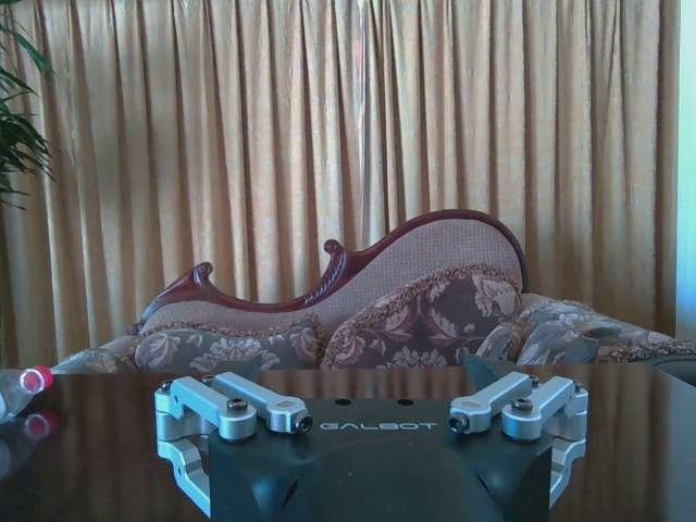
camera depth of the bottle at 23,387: 52cm
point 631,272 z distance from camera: 233cm
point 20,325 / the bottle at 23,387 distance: 242cm
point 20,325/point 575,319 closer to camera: point 575,319
